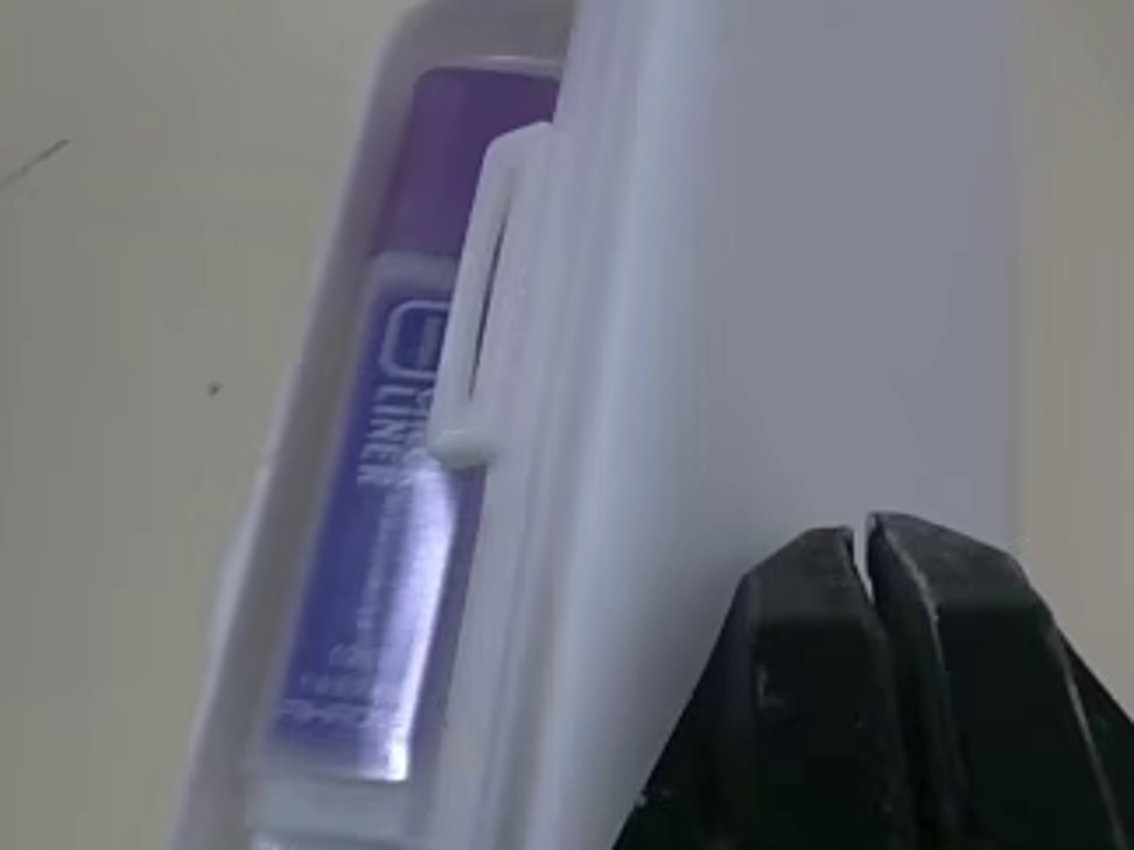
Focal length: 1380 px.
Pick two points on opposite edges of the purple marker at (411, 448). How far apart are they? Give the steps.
Real size ≈ 10.0 cm
Endpoints: (341, 775), (494, 70)
Size in the image = √((494 - 341)² + (775 - 70)²) = 721 px
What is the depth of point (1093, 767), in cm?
6.6
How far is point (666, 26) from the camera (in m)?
0.108
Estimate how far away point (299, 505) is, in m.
0.195
